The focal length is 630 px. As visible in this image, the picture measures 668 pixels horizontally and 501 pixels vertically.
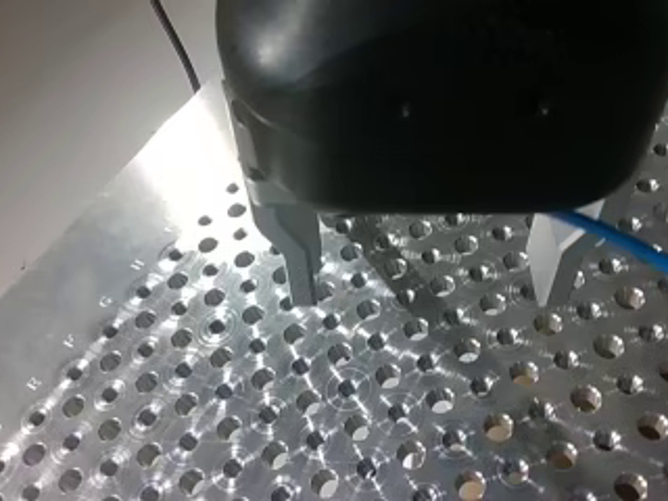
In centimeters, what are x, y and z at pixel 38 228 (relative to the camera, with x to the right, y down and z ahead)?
(-60.6, -4.4, 136.1)

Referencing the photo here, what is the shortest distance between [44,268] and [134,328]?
62mm

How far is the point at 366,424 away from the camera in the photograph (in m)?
0.206

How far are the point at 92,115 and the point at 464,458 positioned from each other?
154.1 centimetres

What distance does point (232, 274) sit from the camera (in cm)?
25.8

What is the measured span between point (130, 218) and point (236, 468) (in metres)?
0.133

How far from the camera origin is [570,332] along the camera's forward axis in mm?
205

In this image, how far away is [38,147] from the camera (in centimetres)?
153.1

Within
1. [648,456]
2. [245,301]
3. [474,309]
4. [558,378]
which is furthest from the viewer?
[245,301]

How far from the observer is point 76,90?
1637 millimetres

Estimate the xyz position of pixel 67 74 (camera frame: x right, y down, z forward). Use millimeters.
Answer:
(-678, -450, 1697)

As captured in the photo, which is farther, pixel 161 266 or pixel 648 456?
pixel 161 266

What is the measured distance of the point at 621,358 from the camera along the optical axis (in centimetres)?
19.6

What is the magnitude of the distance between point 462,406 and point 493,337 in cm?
2.7

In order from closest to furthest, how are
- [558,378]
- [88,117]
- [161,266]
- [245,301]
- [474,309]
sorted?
[558,378] → [474,309] → [245,301] → [161,266] → [88,117]

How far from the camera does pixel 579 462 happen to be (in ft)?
0.594

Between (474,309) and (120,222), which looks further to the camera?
(120,222)

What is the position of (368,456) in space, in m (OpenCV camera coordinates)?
(0.011, 0.065, 0.199)

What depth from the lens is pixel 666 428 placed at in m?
0.180

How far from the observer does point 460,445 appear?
19.4cm

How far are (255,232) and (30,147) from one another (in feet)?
4.774
